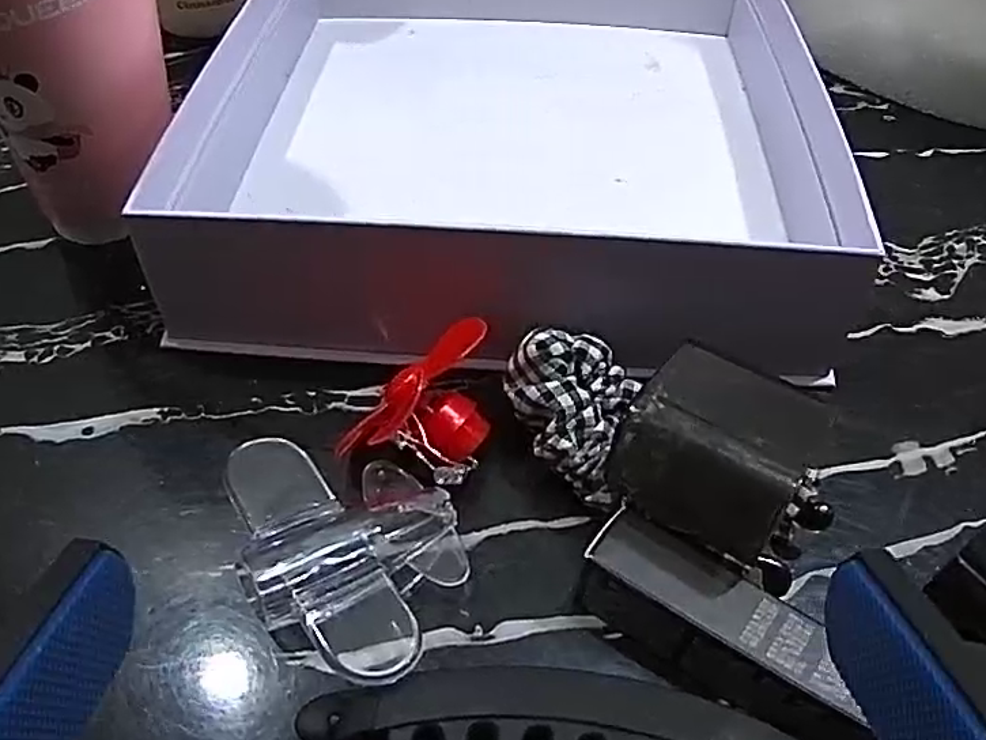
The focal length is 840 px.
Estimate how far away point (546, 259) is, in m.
0.226
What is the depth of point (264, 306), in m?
0.250
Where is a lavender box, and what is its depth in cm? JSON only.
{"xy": [524, 83], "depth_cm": 36.6}
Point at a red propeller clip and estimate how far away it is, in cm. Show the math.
Pixel: (441, 427)
Edge pixels: (394, 375), (479, 445)
Size in the image = sqrt((479 - 394)^2 + (445 - 375)^2) = 110 px
True size ≈ 3.0 cm
Depth = focal length * true size / size in the image = 840 * 3.0 / 110 = 22.9 cm
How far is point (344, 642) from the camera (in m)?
0.198
